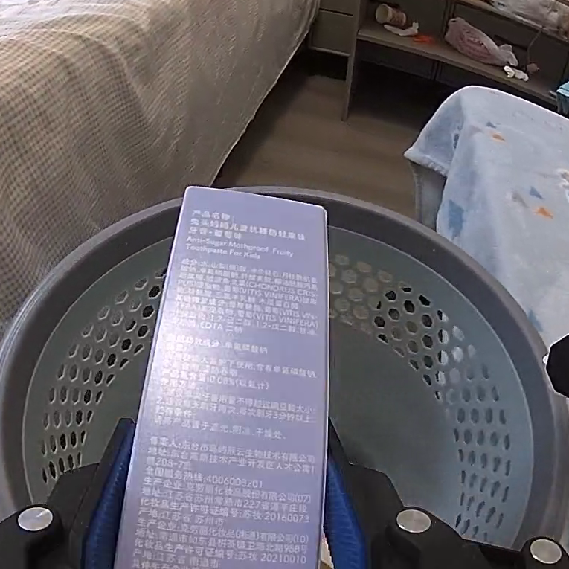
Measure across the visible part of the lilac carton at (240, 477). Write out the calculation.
Real size ≈ 4.2 cm
Endpoints: (131, 464), (323, 487)
Size in the image = √((323 − 131)² + (487 − 464)²) = 193 px
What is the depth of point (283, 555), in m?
0.087
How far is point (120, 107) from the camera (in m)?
0.486
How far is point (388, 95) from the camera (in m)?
1.408
